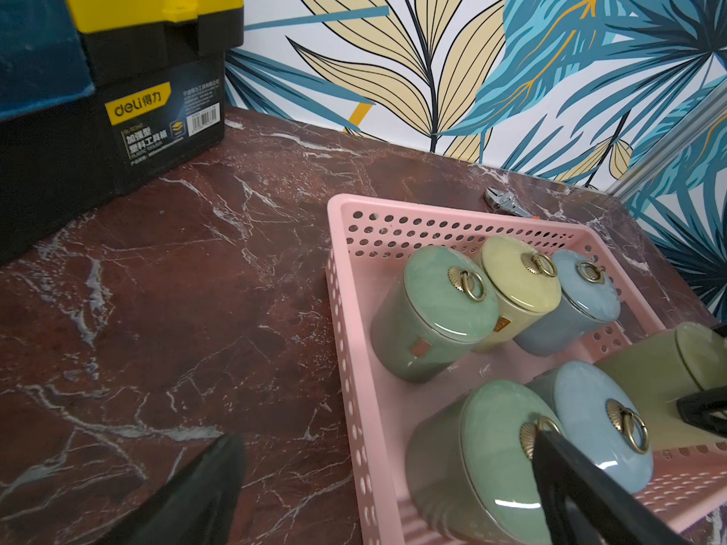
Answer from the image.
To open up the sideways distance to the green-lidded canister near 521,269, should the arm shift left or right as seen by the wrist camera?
left

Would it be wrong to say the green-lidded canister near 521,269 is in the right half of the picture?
no

